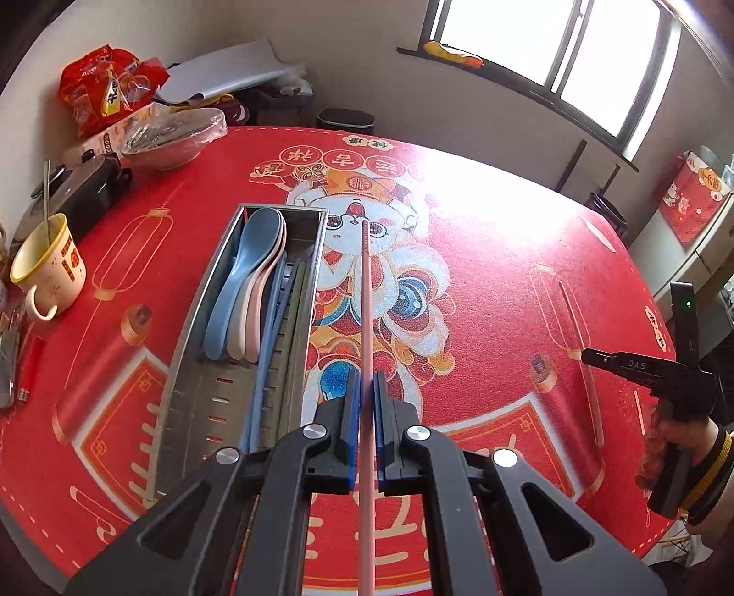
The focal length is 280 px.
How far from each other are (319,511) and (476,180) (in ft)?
1.816

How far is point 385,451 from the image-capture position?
0.071m

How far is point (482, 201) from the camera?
426 mm

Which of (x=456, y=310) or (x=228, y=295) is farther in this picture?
(x=456, y=310)

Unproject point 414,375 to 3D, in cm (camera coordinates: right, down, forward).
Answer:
(4.2, 5.9, 23.0)

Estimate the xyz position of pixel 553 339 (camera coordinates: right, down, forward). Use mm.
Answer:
(221, 40, 278)

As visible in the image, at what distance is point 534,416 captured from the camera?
8.64 inches

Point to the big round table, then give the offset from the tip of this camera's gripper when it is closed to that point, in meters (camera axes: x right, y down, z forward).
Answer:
(495, 284), offset (0.156, -0.059, 0.181)

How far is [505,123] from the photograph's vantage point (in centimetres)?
99.3

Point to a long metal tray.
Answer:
[206, 394]

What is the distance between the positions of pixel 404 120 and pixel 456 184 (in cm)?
85.9

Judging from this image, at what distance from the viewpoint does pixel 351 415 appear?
0.278ft

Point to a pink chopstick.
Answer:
[366,298]

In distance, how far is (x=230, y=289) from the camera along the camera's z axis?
0.210 metres

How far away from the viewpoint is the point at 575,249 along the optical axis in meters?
0.415

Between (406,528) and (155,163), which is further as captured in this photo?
(155,163)

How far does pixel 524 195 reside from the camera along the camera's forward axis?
1.604 ft

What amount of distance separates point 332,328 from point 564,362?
26.3cm

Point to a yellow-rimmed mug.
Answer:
[48,270]

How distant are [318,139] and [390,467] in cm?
54.8

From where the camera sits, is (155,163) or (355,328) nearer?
(355,328)
